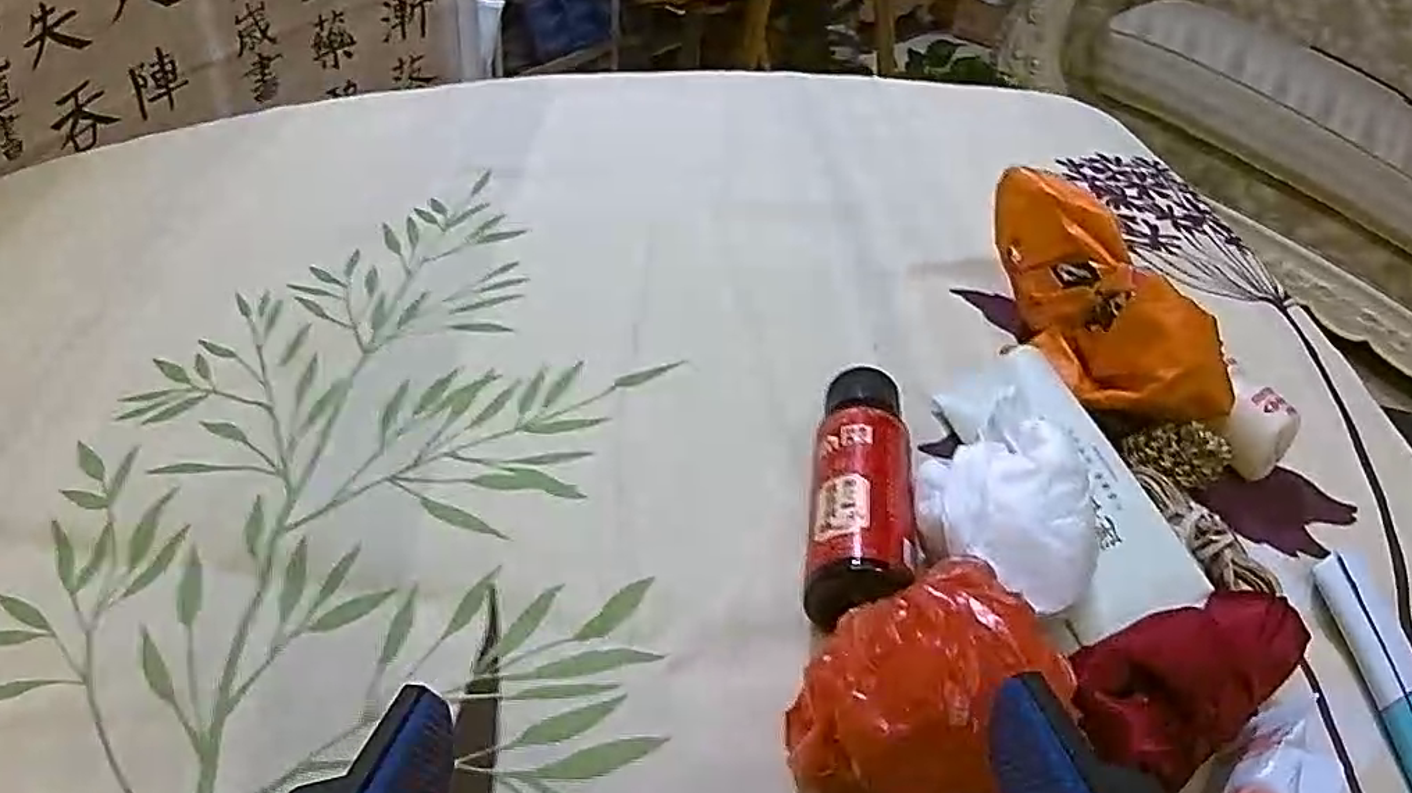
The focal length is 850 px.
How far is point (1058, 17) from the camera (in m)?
1.337
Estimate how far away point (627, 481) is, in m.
0.208
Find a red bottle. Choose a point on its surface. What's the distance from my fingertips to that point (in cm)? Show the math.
Where the fingertips would meet: pixel (717, 699), depth ≈ 13.1 cm
Red bottle: pixel (859, 493), depth ≈ 18.0 cm
Ahead = object depth − fingertip depth = 18.0 − 13.1 = 4.9 cm
Right of the fingertips ≈ 3.0 cm
Down from the fingertips ≈ -3.1 cm
Distance = √(ahead² + right² + down²) = √(4.9² + 3.0² + (-3.1)²) = 6.5 cm
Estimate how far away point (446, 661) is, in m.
0.171
